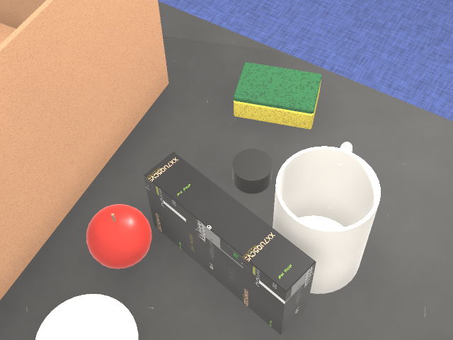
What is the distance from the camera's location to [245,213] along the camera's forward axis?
0.529 metres

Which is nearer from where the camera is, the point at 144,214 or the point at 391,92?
the point at 144,214

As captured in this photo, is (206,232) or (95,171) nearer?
(206,232)

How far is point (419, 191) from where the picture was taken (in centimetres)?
64.4

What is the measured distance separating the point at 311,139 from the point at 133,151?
0.637ft

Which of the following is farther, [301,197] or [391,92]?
[391,92]

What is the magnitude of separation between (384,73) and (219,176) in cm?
150.7

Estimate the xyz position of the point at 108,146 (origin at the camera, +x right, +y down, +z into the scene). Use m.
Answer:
(-0.125, -0.024, 0.664)

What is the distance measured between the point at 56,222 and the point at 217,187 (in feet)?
0.599

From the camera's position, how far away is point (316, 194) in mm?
594

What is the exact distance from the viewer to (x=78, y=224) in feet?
2.061

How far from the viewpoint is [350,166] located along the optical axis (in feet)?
1.788

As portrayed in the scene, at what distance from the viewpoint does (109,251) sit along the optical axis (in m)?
0.559

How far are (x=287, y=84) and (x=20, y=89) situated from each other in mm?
304

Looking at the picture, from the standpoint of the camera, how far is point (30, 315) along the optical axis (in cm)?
57.1

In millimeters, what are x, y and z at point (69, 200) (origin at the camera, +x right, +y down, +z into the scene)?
(-157, 30, 630)

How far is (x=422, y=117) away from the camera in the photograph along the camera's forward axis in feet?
2.306
